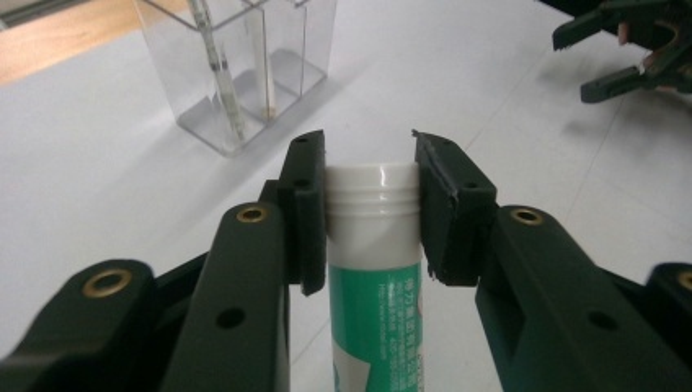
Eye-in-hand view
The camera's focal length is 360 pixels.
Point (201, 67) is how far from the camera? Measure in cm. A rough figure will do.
20
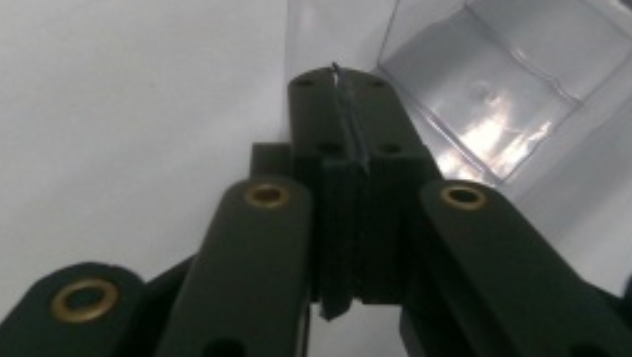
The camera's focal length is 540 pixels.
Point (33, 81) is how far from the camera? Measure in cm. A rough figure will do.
16
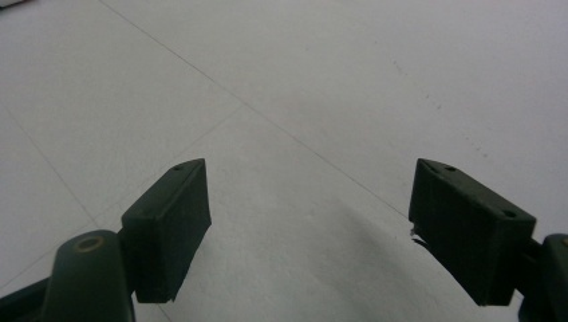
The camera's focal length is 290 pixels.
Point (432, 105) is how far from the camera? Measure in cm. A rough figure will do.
17
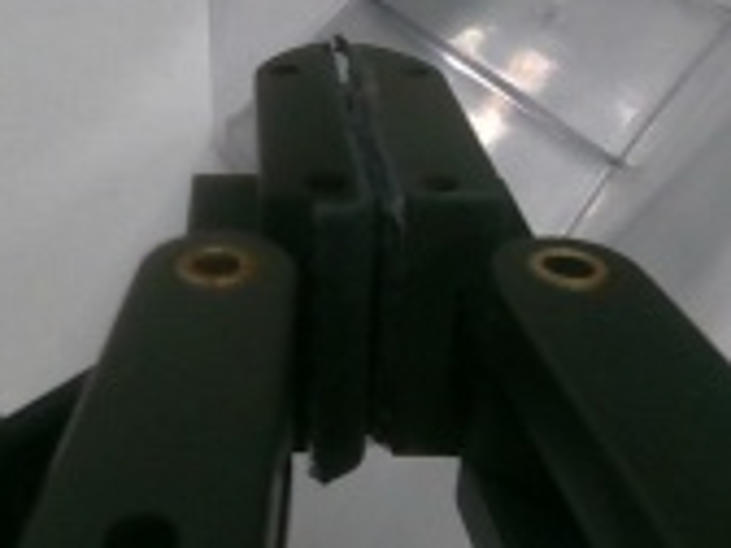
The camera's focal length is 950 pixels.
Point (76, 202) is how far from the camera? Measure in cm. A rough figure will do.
15
